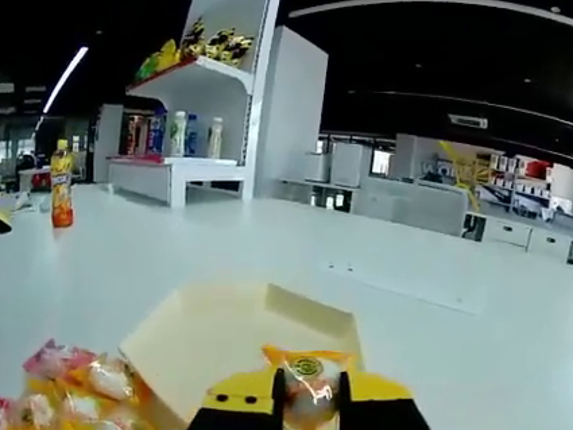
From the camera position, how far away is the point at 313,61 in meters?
3.267

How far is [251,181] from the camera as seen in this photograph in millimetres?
1210

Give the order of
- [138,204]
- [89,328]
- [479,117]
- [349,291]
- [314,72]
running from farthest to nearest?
[479,117], [314,72], [138,204], [349,291], [89,328]

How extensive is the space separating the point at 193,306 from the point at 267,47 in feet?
3.826

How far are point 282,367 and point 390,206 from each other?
3.440 ft

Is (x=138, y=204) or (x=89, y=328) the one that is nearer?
(x=89, y=328)

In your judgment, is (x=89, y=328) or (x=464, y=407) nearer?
(x=464, y=407)

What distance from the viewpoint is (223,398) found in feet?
0.250

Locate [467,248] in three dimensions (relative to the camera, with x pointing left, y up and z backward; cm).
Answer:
(-53.9, -9.5, -72.3)

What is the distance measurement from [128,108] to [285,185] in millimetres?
5312

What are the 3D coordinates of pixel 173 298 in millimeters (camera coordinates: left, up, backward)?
(120, -85, -271)

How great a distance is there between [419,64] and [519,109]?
2047 mm

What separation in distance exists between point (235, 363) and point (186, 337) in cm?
6.0

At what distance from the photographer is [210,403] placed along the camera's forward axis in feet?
0.233

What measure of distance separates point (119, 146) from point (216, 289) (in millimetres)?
7364

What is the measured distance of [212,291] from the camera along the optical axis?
0.999 feet

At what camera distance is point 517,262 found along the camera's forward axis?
2.008ft

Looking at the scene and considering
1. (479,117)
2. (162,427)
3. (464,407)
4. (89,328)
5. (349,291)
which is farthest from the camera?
(479,117)

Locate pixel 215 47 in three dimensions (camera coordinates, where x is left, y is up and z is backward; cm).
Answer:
(28.8, 64.7, -93.9)

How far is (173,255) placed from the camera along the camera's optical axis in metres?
0.490

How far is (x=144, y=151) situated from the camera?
123.7cm

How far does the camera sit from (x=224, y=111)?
3.814 ft

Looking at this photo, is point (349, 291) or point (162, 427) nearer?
point (162, 427)
